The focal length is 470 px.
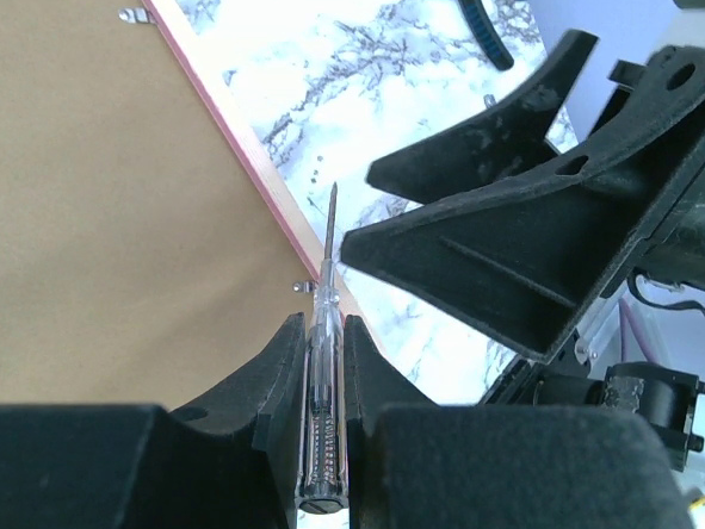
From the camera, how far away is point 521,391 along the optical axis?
1.575 ft

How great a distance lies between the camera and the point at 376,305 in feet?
1.26

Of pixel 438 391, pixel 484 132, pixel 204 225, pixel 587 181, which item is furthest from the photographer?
pixel 438 391

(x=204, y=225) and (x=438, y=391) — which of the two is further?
(x=438, y=391)

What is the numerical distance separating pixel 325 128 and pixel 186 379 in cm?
21.1

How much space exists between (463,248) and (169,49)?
0.24 metres

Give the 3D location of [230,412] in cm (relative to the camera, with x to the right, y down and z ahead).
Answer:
(-1.9, 2.4, 7.4)

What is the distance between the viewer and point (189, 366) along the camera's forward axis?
0.928 ft

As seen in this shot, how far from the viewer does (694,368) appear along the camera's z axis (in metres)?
0.68

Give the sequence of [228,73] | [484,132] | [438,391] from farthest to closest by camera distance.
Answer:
[438,391] > [228,73] > [484,132]

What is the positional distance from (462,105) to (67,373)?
40.4 centimetres

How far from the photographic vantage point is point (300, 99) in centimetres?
35.3

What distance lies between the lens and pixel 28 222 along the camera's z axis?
0.24 m

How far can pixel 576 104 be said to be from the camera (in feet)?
1.92

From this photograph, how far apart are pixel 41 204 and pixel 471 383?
376 mm

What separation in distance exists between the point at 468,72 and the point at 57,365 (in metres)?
0.44

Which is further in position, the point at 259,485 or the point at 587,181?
the point at 587,181

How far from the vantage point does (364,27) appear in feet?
1.30

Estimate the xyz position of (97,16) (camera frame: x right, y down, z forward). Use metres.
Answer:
(-0.146, -0.142, 0.264)

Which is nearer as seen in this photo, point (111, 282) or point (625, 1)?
point (111, 282)

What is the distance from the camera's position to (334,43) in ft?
1.23

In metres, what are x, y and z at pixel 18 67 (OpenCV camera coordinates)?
(-0.174, -0.103, 0.240)

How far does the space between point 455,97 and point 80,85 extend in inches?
12.99
